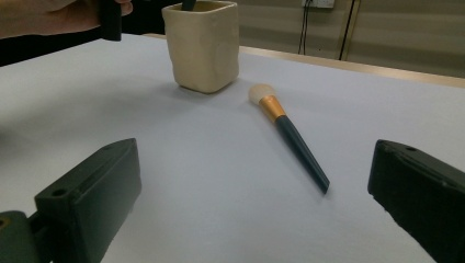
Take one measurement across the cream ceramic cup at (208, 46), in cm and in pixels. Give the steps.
Physical size ≈ 9.4 cm
Opposite edges: (169, 49), (238, 45)
Size in pixels = sqrt((238 - 169)^2 + (49 - 45)^2) = 69 px
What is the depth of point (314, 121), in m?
0.278
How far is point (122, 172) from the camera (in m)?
0.075
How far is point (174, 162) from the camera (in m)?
0.231
